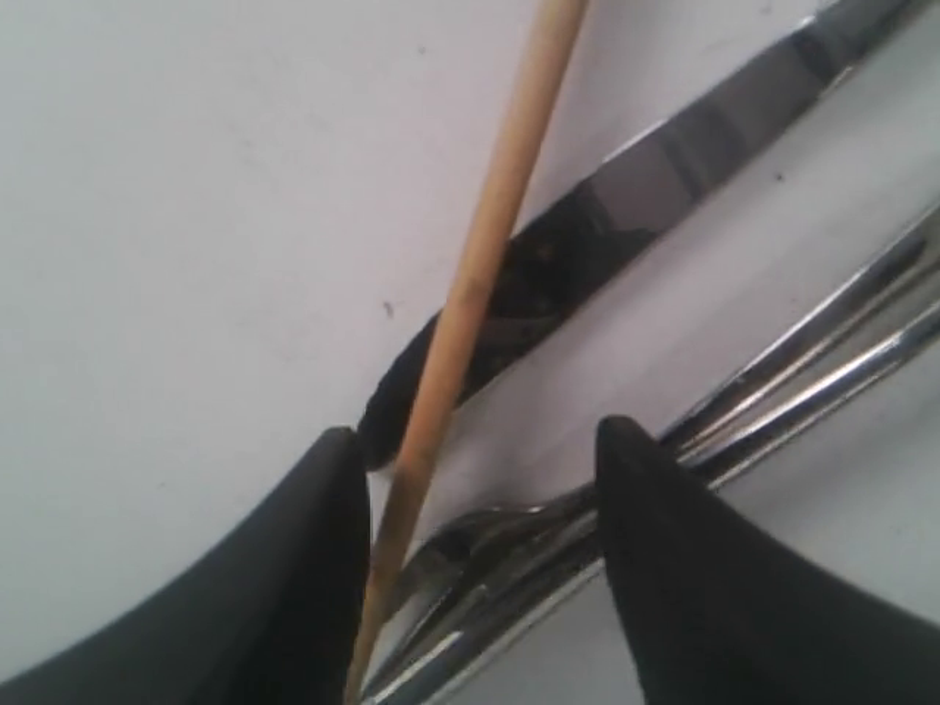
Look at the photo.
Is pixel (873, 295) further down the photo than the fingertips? no
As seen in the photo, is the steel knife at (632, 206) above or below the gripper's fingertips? above
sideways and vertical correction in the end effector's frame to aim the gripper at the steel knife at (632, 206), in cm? 2.8 cm right, then 4.8 cm up
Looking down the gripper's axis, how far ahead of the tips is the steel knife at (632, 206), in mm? ~19 mm
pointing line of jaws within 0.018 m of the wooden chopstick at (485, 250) no
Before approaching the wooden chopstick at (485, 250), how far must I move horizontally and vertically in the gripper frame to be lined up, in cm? 0.3 cm right, then 4.3 cm up
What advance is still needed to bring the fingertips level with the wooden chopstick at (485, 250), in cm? ~0.8 cm
